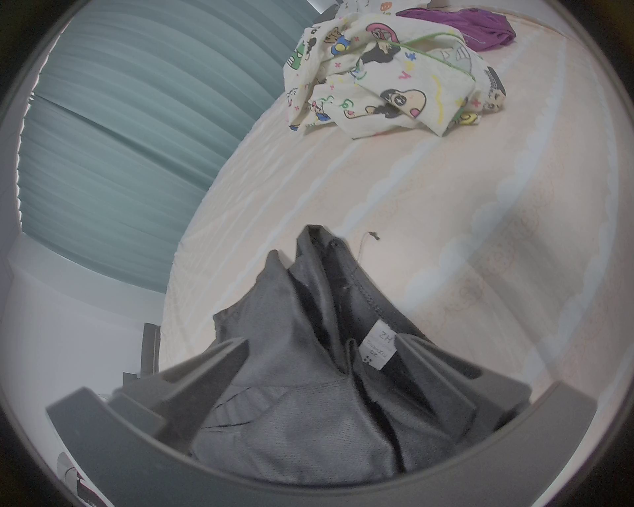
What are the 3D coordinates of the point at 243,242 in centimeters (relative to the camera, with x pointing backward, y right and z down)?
(-26.6, -11.7, -1.8)

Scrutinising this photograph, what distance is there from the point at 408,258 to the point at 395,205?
0.141 feet

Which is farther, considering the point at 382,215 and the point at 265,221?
the point at 265,221

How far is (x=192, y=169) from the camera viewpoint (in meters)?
1.11

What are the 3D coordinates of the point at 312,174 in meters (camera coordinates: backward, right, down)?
(-0.204, -0.005, -0.100)

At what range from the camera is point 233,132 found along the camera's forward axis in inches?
41.10

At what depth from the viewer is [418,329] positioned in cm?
8.3

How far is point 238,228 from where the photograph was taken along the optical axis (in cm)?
30.4

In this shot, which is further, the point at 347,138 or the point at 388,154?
the point at 347,138

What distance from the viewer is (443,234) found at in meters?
0.09

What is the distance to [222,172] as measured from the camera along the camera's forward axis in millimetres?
799

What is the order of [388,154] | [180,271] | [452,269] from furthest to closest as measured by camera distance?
[180,271], [388,154], [452,269]

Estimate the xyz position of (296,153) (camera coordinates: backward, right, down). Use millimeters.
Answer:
(-260, -33, -168)

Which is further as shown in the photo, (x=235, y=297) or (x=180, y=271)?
(x=180, y=271)

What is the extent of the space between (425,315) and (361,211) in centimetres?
9.1

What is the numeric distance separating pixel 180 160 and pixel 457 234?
5.381ft

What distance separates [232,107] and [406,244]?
1.47 meters

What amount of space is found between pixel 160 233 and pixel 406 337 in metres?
2.06

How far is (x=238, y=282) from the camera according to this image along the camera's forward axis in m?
0.23

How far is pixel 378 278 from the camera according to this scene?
0.362 ft

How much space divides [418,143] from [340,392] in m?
0.20

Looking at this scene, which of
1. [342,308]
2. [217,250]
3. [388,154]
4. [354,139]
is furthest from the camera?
[217,250]

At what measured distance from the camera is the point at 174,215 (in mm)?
1297
